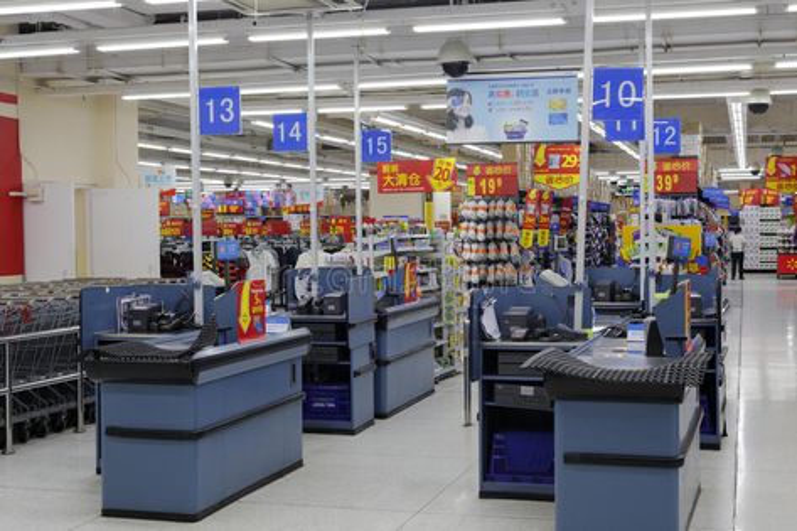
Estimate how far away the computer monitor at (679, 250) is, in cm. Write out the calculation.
Opposite edges: (679, 236), (679, 262)
True size ≈ 24.9 cm
Apparent size = 262 - 236 = 26 px
Focal length ≈ 1020 px
Depth = focal length × true size / apparent size = 1020 × 24.9 / 26 = 976.8 cm
